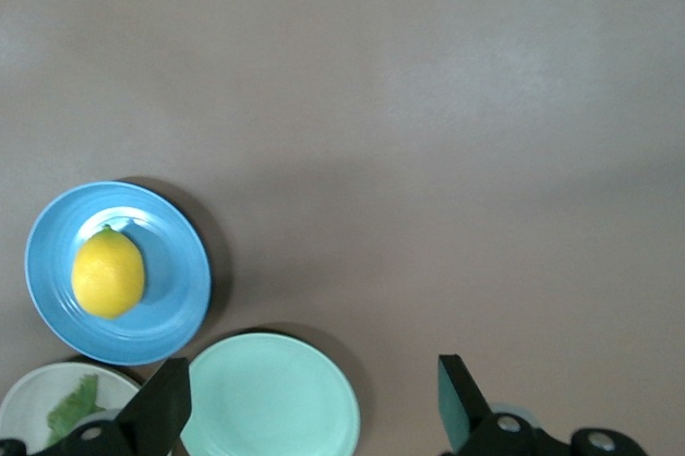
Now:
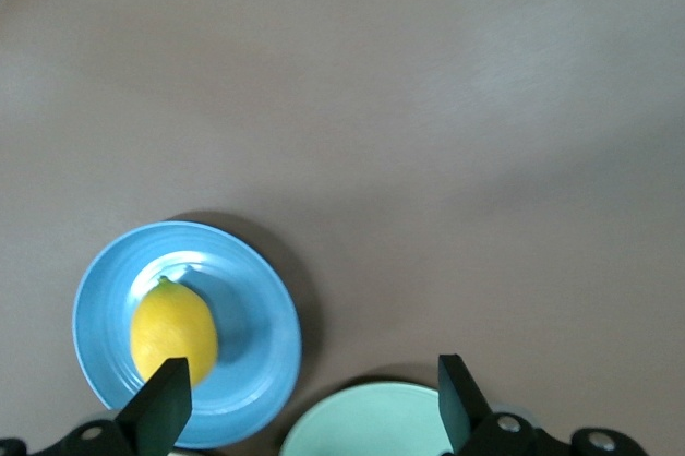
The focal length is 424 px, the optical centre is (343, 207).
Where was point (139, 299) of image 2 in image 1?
[85, 240]
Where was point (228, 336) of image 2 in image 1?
[153, 280]
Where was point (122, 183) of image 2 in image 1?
[84, 144]
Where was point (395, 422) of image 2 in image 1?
[276, 367]
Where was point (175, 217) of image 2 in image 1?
[122, 179]
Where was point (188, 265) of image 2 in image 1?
[129, 219]
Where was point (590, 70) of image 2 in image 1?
[462, 122]
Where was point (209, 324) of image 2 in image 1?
[139, 268]
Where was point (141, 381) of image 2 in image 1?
[77, 306]
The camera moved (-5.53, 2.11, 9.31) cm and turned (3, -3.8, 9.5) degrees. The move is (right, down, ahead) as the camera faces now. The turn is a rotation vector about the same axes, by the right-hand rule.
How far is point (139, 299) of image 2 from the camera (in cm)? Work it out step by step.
In image 1: (85, 240)
Lens distortion: small
With the camera's turn undone = (85, 240) rotated by (-3, 3.8, -9.5) degrees = (131, 300)
Disparity in x = 131 − 139 = -8 px, too small to triangulate
Depth by eye ≈ 36.3 cm
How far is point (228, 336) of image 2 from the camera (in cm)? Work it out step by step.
In image 1: (153, 280)
Lens distortion: small
With the camera's turn undone = (153, 280) rotated by (-3, 3.8, -9.5) degrees = (200, 329)
Disparity in x = 200 − 228 = -28 px
Pixels from centre = 200 − 343 = -143 px
Depth = (focal length × move right − pixels from centre × move ahead) ÷ disparity = (424 × (-5.53) − (-143) × 9.31) ÷ (-28) = (-2344.72 − (-1331.33)) ÷ (-28) = -1013.39 ÷ (-28) = 36.2 cm
